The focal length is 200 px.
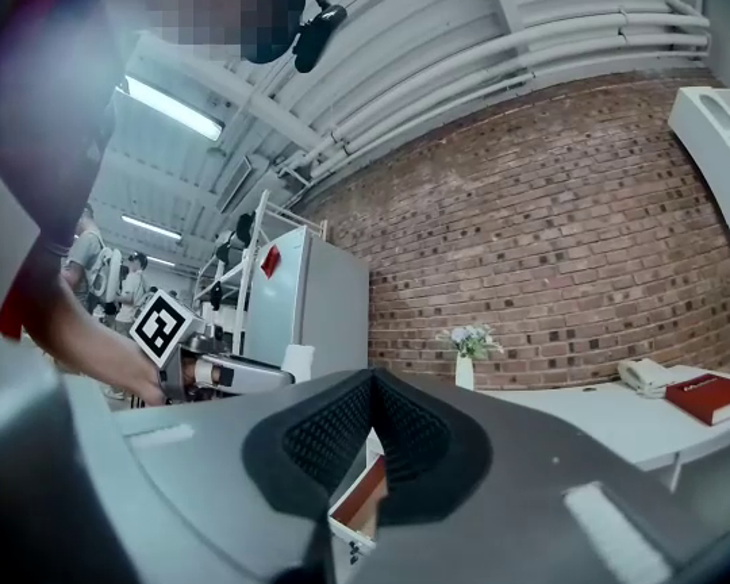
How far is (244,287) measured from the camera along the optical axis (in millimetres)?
1208

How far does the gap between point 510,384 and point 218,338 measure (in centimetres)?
107.2

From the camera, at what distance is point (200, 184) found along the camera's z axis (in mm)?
2337

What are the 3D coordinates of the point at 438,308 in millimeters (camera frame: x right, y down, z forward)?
(400, 96, 1078)

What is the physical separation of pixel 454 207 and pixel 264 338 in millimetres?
1285

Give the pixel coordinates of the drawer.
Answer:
(361, 498)

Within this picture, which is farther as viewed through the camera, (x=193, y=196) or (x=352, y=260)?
(x=193, y=196)

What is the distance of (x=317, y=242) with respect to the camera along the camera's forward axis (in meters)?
1.00

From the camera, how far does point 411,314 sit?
1178 millimetres

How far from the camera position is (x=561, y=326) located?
67.6 cm

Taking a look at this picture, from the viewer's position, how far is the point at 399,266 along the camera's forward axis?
4.229 feet

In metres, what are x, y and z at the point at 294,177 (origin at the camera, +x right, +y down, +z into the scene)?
(-0.778, -1.211, 1.960)

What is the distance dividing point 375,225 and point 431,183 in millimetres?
511

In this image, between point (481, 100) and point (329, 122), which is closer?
point (481, 100)

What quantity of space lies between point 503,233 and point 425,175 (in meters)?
0.70

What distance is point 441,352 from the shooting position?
1.03m

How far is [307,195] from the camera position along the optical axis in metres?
2.24

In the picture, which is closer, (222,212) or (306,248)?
(306,248)
